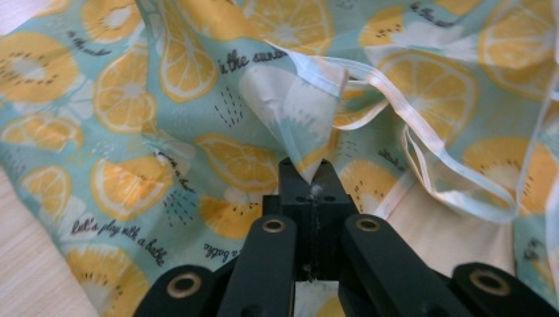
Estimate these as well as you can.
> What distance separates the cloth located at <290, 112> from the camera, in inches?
Roughly 3.7 inches.
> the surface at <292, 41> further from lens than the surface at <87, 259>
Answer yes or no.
yes
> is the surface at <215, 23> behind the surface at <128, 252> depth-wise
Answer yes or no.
no
